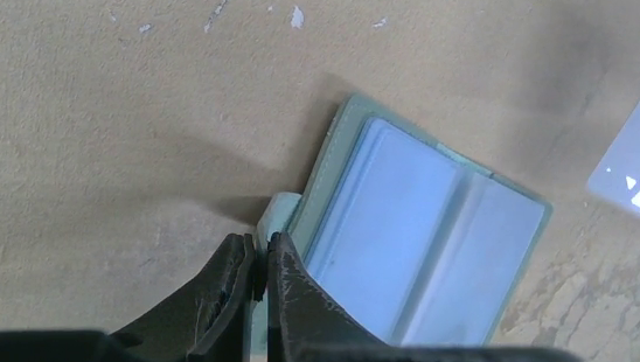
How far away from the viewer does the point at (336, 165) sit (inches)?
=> Roughly 7.5 inches
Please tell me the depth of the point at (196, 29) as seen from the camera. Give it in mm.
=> Roughly 156 millimeters
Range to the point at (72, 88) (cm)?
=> Roughly 14.1 centimeters
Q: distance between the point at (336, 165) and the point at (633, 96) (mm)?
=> Roughly 216 millimeters
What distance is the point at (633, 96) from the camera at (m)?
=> Roughly 0.304 meters
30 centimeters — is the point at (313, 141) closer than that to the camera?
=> Yes
